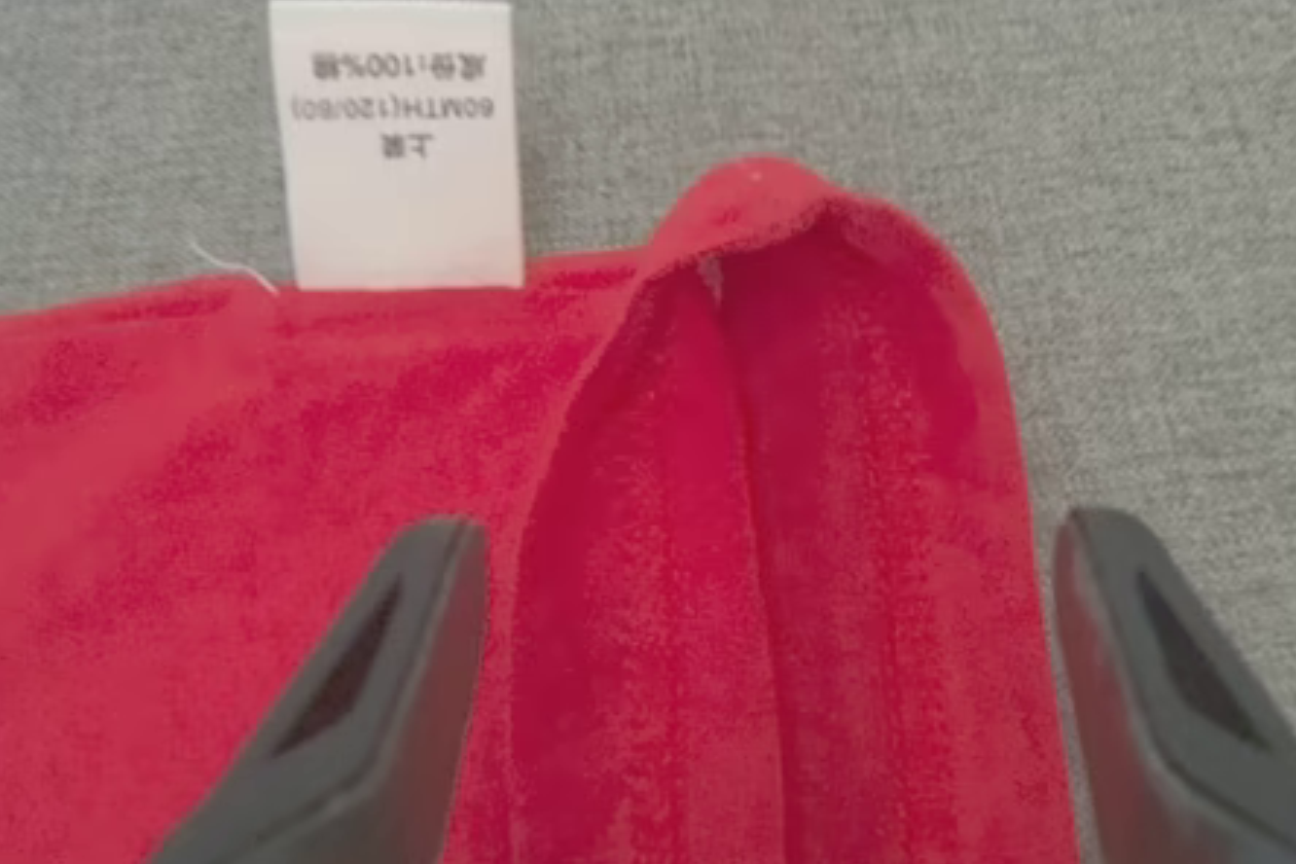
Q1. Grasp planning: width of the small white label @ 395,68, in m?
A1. Just about 0.025 m.

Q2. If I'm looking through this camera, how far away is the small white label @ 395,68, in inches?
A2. Somewhere near 6.0 in.

